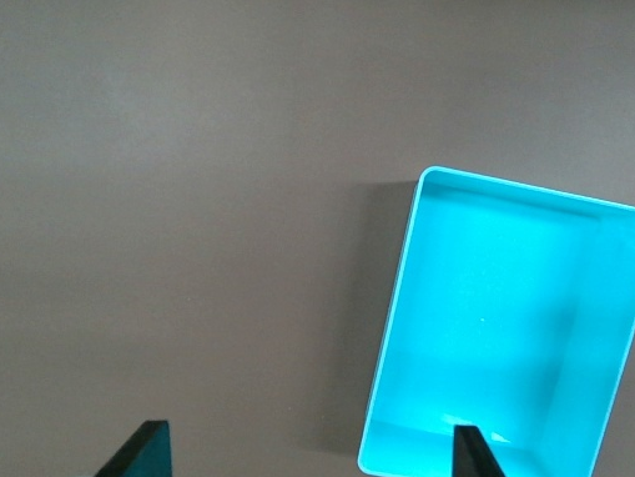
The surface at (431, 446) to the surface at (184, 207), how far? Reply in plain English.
A straight line from the surface at (431, 446) to the surface at (184, 207) would be 16.0 inches long.

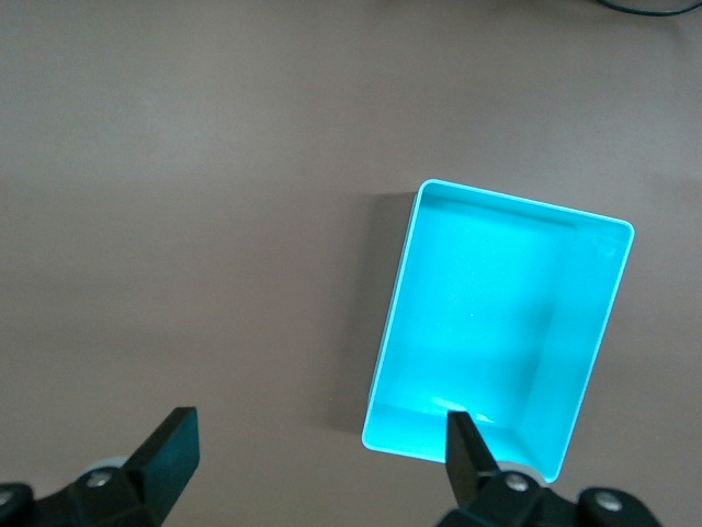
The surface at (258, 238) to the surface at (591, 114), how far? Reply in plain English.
A straight line from the surface at (258, 238) to the surface at (591, 114) would be 18.1 inches long.

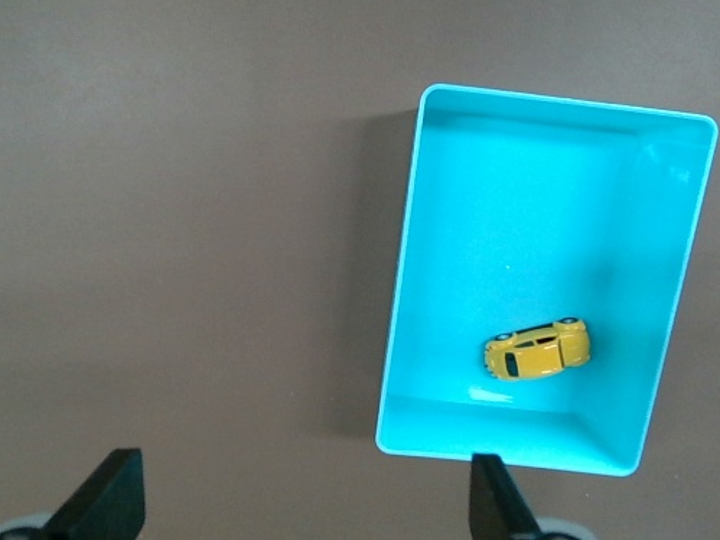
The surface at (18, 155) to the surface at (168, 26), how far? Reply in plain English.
A straight line from the surface at (18, 155) to the surface at (168, 26) would be 7.8 inches long.

